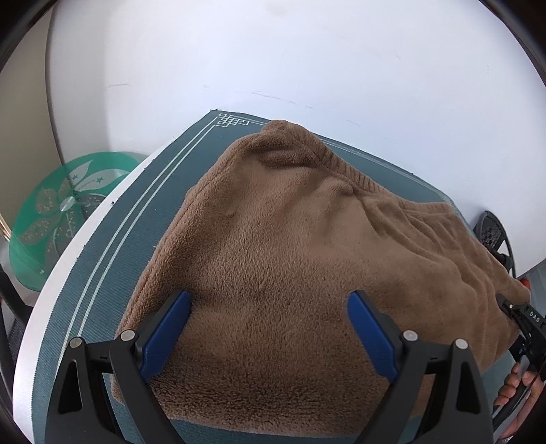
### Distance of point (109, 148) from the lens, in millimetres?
536

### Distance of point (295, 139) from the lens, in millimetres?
227

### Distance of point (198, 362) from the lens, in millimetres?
95

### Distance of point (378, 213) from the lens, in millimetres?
231

